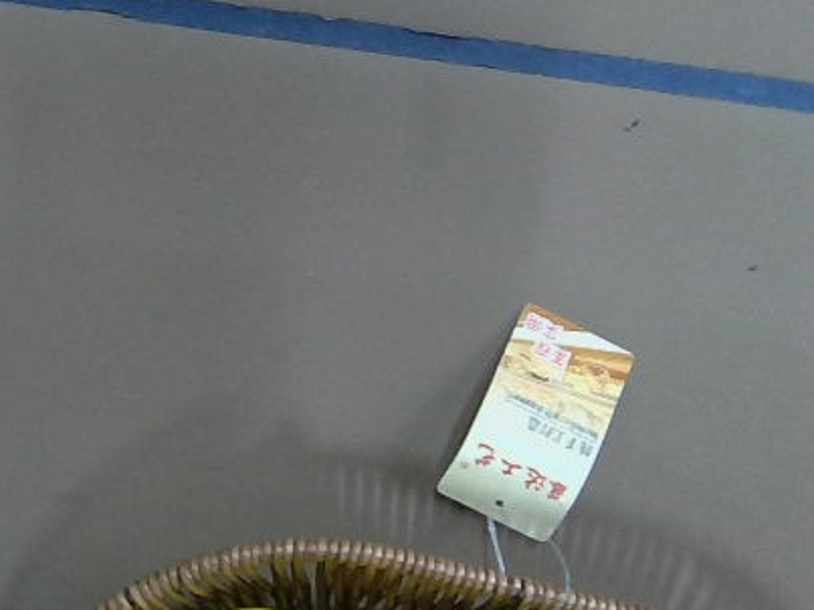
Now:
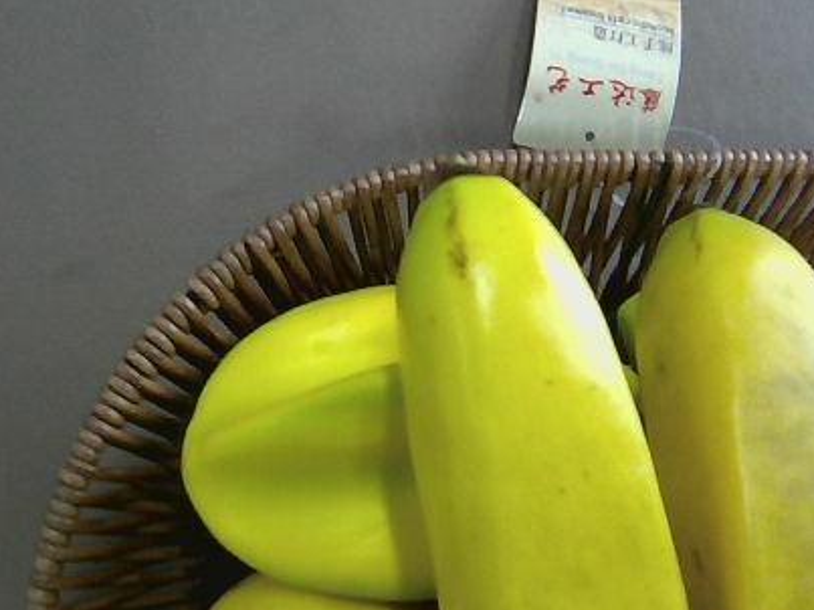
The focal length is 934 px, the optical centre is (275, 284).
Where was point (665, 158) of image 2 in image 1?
[520, 587]
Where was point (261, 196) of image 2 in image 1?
[226, 483]
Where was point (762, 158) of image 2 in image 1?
[599, 606]
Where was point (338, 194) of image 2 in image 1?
[257, 552]
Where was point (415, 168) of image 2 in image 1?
[322, 547]
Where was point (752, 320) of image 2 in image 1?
out of view
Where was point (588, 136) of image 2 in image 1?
[498, 503]
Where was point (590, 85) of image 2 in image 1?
[510, 467]
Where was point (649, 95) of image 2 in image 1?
[556, 487]
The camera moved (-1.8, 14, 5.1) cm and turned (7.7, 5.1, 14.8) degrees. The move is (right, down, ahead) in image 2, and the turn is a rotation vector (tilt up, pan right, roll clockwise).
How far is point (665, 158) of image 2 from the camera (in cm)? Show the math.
Same point in image 1: (520, 587)
Lens distortion: small
With the camera's turn undone = (520, 587) rotated by (-7.7, -5.1, -14.8) degrees = (530, 657)
Parallax in y = 657 - 158 = 499 px
Pixels from centre = 657 - 284 = 373 px
Depth = (focal length * move down - pixels from centre * move ahead) / parallax = (934 * 14 - 373 * 5.1) / 499 = (13076 - 1902.3) / 499 = 11173.7 / 499 = 22.4 cm
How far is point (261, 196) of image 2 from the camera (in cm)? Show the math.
Same point in image 1: (226, 483)
Lens distortion: small
With the camera's turn undone = (226, 483) rotated by (-7.7, -5.1, -14.8) degrees = (211, 637)
Parallax in y = 637 - 196 = 441 px
Pixels from centre = 637 - 284 = 353 px
Depth = (focal length * move down - pixels from centre * move ahead) / parallax = (934 * 14 - 353 * 5.1) / 441 = (13076 - 1800.3) / 441 = 11275.7 / 441 = 25.6 cm
